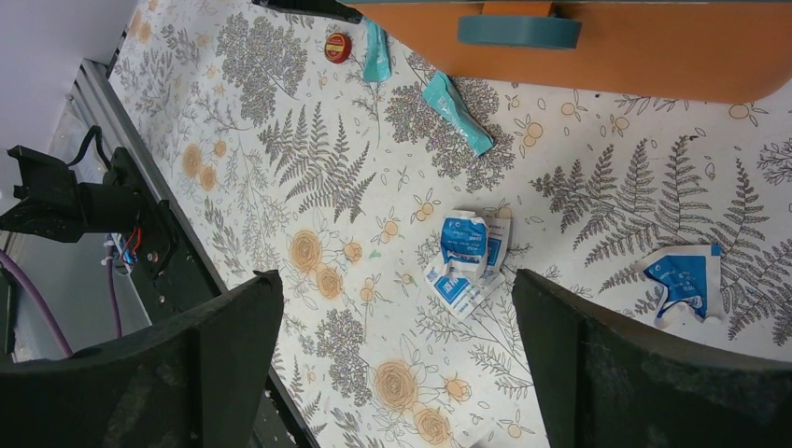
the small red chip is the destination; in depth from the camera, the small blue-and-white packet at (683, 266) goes farther
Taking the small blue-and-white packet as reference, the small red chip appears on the left side in the photo.
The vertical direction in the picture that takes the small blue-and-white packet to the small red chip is up.
